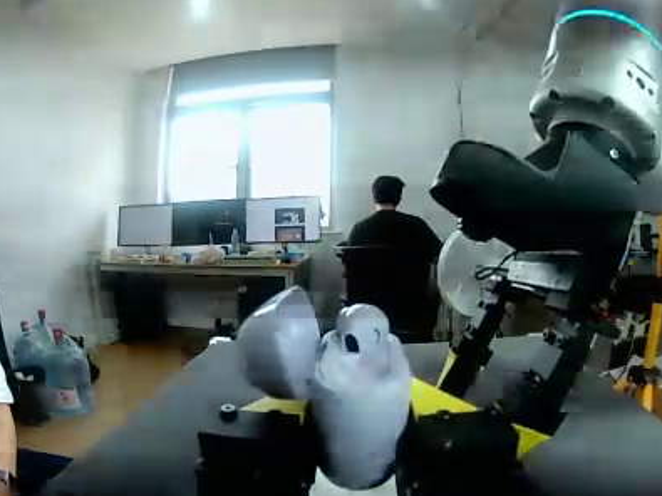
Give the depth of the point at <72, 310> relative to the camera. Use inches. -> 84.1in
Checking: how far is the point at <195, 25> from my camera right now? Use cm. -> 223.0cm
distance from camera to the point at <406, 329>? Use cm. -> 184.5cm
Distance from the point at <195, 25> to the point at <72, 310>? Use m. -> 2.376m
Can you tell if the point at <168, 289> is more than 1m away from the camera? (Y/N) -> Y
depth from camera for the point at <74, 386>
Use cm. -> 139.5cm
